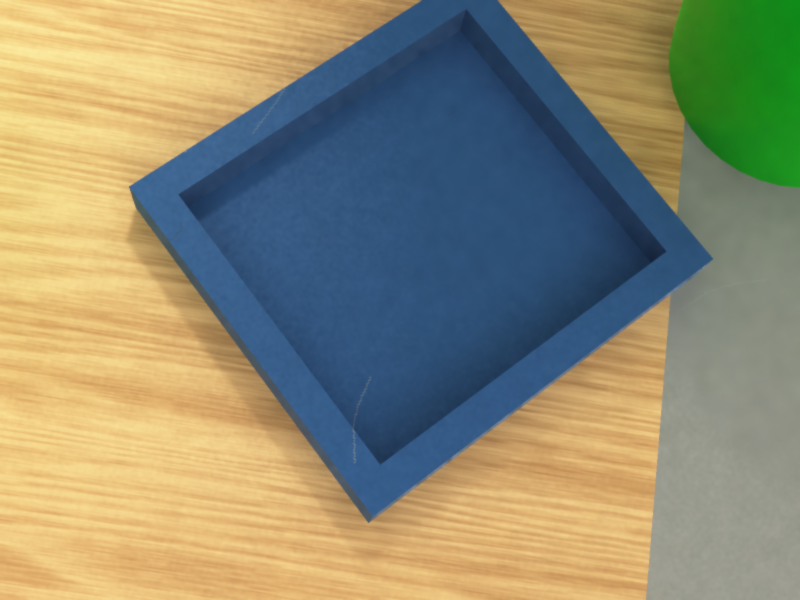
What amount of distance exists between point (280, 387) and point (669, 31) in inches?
5.51

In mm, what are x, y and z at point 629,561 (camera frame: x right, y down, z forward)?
(52, 59, 275)

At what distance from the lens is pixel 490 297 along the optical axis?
0.286 meters

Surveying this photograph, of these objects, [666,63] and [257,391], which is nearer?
[257,391]

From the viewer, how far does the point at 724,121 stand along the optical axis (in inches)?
11.30

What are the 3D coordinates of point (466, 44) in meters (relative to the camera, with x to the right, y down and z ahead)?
(0.017, -0.064, 0.304)

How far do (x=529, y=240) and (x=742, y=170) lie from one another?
0.059 meters

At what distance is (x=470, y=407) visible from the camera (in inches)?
10.53

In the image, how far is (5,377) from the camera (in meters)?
0.273

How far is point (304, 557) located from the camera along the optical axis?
0.268 metres

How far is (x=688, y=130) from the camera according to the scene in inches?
12.09

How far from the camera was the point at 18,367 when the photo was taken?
27.4 cm

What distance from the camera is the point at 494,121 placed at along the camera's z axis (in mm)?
299

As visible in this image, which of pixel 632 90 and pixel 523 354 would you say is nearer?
pixel 523 354

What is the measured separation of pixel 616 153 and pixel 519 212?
27mm

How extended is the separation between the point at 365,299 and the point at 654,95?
9.3 cm

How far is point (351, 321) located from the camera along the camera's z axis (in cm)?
28.1

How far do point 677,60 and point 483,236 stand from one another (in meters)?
0.066

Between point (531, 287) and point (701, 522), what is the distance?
67mm

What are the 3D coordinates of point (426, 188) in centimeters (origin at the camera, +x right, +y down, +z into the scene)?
(0.6, -2.7, 29.2)
